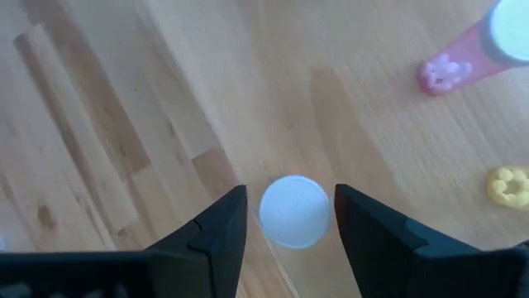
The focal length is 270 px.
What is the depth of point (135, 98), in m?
0.324
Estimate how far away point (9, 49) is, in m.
0.338
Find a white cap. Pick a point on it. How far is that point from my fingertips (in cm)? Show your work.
Where the fingertips would meet: pixel (296, 195), depth ≈ 10.9 cm
White cap: pixel (294, 210), depth ≈ 9.5 cm
Forward = object depth − fingertip depth = 9.5 − 10.9 = -1.4 cm
Right of the fingertips ≈ -0.2 cm
Down from the fingertips ≈ 0.3 cm
Straight-line distance = √(forward² + right² + down²) = √((-1.4)² + (-0.2)² + 0.3²) = 1.4 cm
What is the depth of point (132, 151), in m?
0.322
